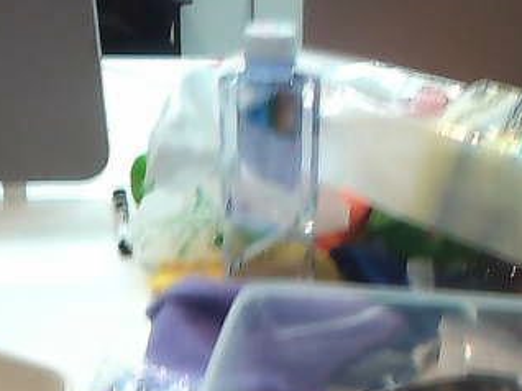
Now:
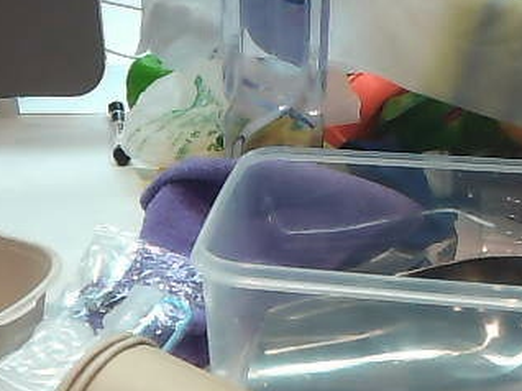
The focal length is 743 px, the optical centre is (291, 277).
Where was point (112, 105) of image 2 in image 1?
[116, 194]
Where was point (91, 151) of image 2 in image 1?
[96, 240]
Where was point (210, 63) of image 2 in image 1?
[210, 178]
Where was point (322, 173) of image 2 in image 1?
[313, 301]
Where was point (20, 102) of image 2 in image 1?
[27, 187]
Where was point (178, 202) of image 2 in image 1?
[180, 320]
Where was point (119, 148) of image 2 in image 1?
[123, 242]
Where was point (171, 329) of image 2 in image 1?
out of view
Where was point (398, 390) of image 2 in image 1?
out of view
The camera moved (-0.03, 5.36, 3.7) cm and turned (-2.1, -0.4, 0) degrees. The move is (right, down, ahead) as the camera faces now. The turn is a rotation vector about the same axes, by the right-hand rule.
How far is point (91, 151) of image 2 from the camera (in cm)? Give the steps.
Same point in image 1: (96, 240)
Lens distortion: small
Corrected for the turn = (96, 240) rotated by (2.1, 0.4, 0) degrees = (101, 213)
Disparity in y = 213 - 151 = 62 px
Pixels from centre = 213 - 277 = -64 px
Depth = (focal length × move down - pixels from centre × move ahead) / disparity = (743 × 5.36 - (-64) × 3.7) / 62 = (3982.48 - (-236.8)) / 62 = 4219.28 / 62 = 68.1 cm
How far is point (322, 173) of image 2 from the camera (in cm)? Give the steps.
Same point in image 1: (313, 301)
Lens distortion: small
Corrected for the turn = (313, 301) rotated by (2.1, 0.4, 0) degrees = (318, 274)
Disparity in y = 274 - 173 = 101 px
Pixels from centre = 274 - 277 = -3 px
Depth = (focal length × move down - pixels from centre × move ahead) / disparity = (743 × 5.36 - (-3) × 3.7) / 101 = (3982.48 - (-11.1)) / 101 = 3993.58 / 101 = 39.5 cm
